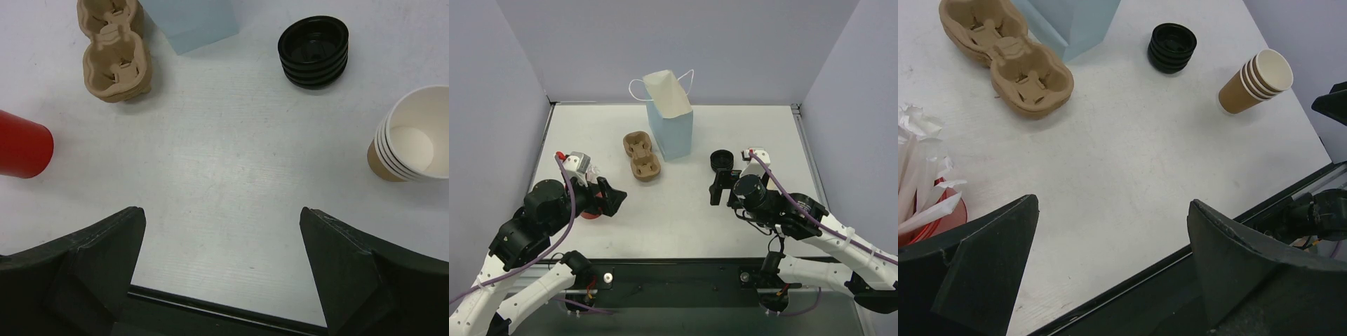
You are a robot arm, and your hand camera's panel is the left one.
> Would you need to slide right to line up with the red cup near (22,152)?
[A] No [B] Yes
A
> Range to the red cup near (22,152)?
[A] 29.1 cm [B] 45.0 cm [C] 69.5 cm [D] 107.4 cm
B
